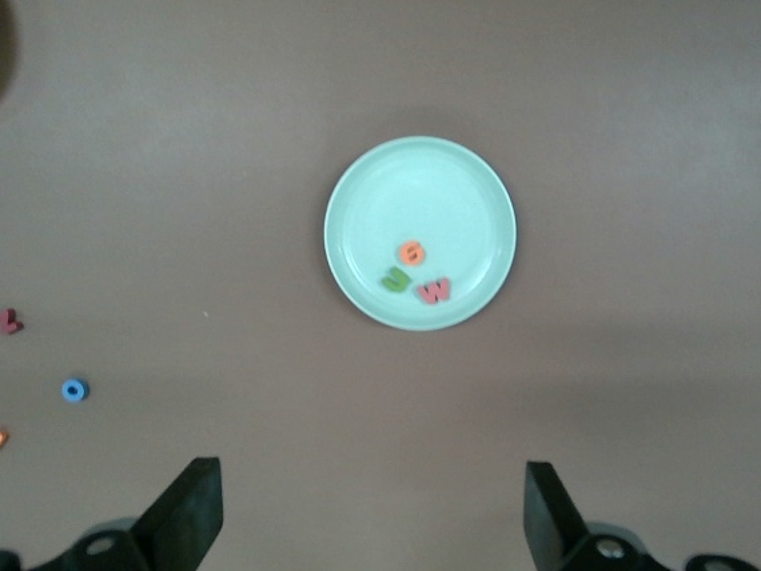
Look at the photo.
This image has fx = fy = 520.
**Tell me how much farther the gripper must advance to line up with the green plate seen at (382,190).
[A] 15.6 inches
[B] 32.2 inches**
A

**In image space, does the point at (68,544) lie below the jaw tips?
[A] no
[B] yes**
B

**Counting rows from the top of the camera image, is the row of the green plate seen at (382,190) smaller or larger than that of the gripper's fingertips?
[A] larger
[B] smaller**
B

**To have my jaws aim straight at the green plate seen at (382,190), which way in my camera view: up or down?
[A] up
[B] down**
A

